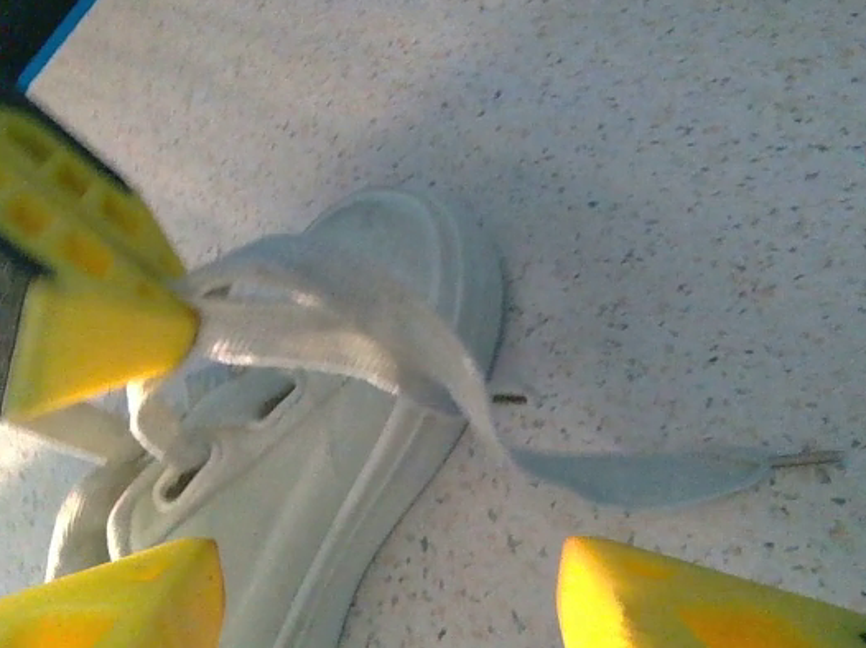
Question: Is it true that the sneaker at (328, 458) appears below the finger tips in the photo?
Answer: no

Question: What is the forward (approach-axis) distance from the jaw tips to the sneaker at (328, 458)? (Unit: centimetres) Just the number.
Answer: 9.4

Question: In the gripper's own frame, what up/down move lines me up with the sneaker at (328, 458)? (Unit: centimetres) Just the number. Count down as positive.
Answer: 5.1

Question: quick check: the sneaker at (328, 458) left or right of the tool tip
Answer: left

